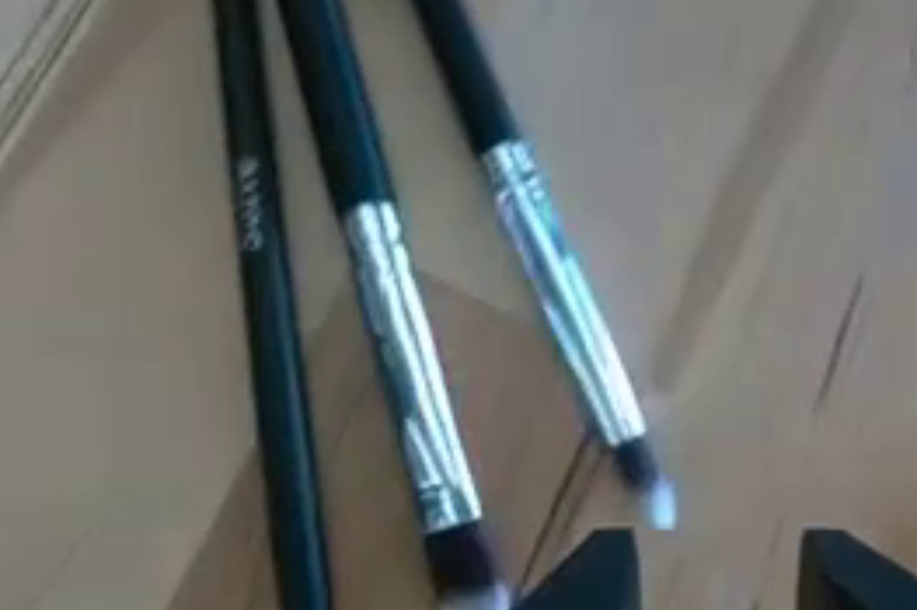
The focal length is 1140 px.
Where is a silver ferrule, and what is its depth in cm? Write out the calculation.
Position in the image: (392, 308)
Endpoints: (364, 208), (453, 523)
Apparent size = √((453 − 364)² + (523 − 208)²) = 327 px
True size ≈ 4.1 cm
Depth = focal length × true size ÷ apparent size = 1140 × 4.1 ÷ 327 = 14.3 cm
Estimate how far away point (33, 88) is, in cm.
14.3
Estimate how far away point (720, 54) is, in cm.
15.4
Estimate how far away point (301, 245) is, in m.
0.144
